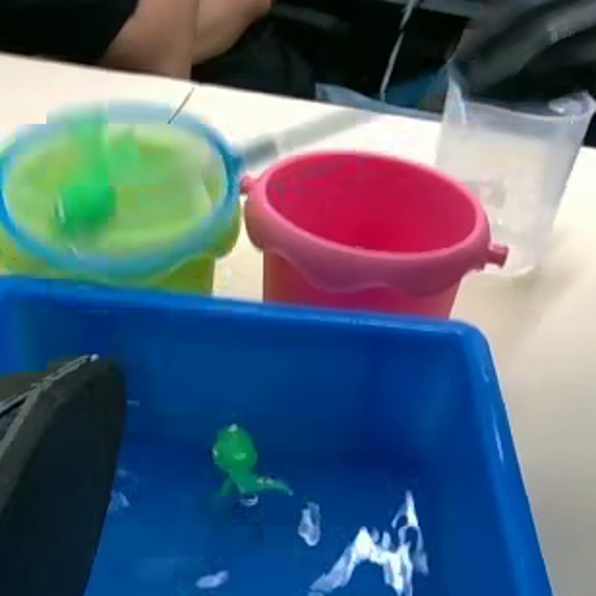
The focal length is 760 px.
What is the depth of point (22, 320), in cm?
28.2
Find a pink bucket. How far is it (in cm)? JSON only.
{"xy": [320, 200], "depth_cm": 39.4}
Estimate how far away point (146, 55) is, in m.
0.86
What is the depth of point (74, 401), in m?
0.08
